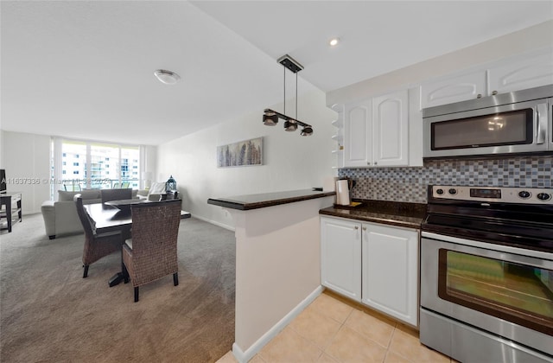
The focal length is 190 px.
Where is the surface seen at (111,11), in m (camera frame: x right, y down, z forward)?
(-1.26, -1.29, 1.45)

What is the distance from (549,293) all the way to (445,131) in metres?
1.18

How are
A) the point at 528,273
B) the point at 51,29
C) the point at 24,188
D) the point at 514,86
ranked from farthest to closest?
the point at 24,188 > the point at 51,29 > the point at 514,86 > the point at 528,273

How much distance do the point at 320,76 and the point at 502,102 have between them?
1.41 m

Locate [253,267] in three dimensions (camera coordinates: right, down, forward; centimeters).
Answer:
(-16, 60, 132)

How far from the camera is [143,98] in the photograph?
3.09 metres

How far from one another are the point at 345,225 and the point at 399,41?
1551 mm

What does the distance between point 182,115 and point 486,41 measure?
4.32 metres

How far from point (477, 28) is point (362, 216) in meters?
1.57

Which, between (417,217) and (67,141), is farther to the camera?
(67,141)

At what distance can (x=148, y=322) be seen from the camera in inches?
63.0

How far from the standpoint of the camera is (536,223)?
49.1 inches

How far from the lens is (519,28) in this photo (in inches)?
52.4

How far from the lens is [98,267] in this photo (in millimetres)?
2529

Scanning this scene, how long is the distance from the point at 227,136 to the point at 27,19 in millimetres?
2974

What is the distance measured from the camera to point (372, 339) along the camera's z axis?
4.81 ft

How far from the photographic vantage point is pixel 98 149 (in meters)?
6.82

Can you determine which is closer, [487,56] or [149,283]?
[487,56]

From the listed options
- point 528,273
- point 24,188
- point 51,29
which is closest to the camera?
point 528,273

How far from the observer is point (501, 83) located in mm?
1375

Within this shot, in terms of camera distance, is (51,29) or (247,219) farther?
(51,29)

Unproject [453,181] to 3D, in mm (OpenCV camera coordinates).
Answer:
(1632, 4, 1759)

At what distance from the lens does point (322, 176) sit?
270 centimetres
